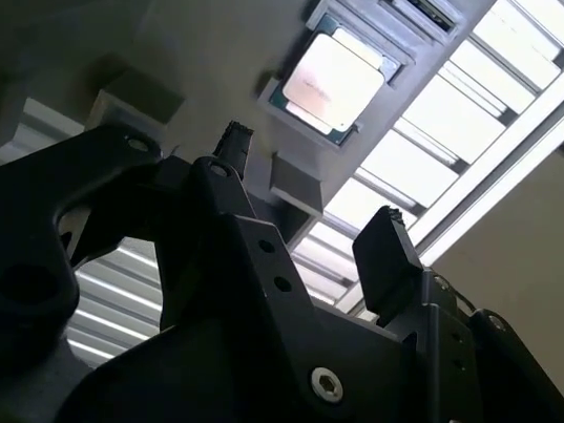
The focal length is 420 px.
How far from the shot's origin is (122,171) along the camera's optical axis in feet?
0.301

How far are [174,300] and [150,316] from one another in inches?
10.44

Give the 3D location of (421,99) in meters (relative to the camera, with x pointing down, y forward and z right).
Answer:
(-0.065, 0.235, 0.081)

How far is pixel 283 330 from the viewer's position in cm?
6.7

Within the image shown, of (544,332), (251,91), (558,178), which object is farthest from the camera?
(544,332)

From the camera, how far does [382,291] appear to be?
0.424ft

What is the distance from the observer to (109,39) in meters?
0.183

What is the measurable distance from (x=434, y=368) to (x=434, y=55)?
0.599ft

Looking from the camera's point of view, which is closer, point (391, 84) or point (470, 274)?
point (391, 84)

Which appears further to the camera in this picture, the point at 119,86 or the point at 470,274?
the point at 470,274

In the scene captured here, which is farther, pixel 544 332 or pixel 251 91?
pixel 544 332

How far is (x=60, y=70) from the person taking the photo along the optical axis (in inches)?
8.89

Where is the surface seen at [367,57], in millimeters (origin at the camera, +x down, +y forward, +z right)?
(-78, 205, 43)

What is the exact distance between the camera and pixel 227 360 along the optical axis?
0.070 meters

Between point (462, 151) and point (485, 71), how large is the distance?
1.95 inches

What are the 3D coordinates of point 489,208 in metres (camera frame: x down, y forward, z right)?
(-0.002, 0.272, 0.139)

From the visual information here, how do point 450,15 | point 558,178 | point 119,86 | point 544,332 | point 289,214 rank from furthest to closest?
point 544,332 → point 558,178 → point 289,214 → point 119,86 → point 450,15

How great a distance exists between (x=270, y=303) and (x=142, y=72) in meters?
0.192

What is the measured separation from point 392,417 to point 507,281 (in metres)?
1.544

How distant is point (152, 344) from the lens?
0.068 meters

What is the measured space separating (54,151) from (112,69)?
158 millimetres

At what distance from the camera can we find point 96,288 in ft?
1.057

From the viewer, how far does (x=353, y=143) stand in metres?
0.242
